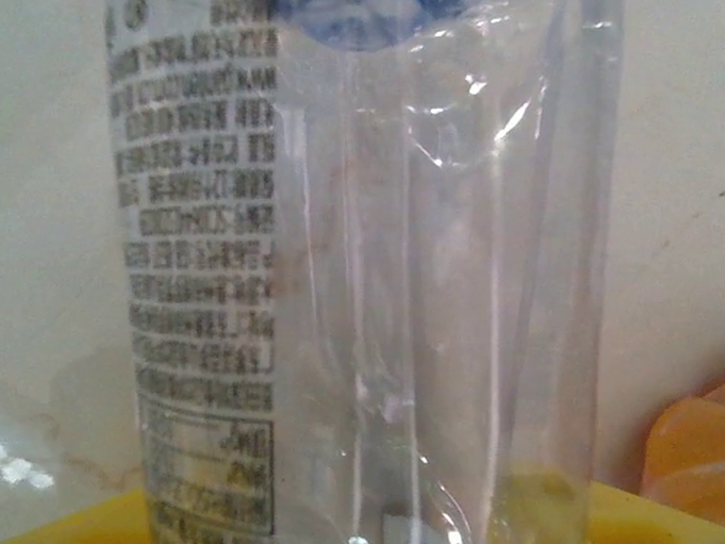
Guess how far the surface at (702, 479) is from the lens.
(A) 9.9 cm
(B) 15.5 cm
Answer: A
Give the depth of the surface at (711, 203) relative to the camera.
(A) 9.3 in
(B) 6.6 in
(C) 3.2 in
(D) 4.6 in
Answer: D
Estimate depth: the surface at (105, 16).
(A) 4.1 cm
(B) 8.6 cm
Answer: B
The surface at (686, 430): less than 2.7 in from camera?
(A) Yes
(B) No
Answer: B
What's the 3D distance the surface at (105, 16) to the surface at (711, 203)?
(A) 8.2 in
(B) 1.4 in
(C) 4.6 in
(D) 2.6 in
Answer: C
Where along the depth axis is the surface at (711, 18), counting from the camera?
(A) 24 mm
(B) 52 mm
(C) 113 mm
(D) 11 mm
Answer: C
